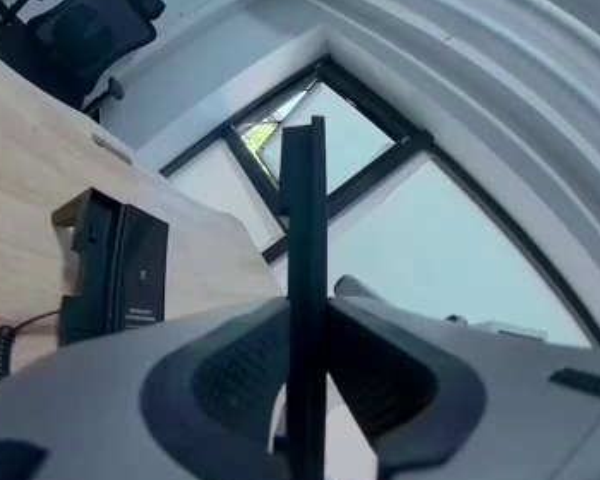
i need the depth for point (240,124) Approximately 59.5 inches.
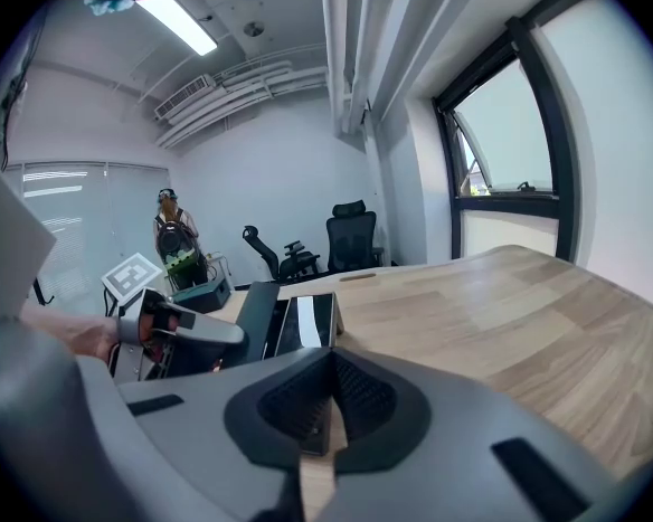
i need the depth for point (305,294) Approximately 18.6 inches.
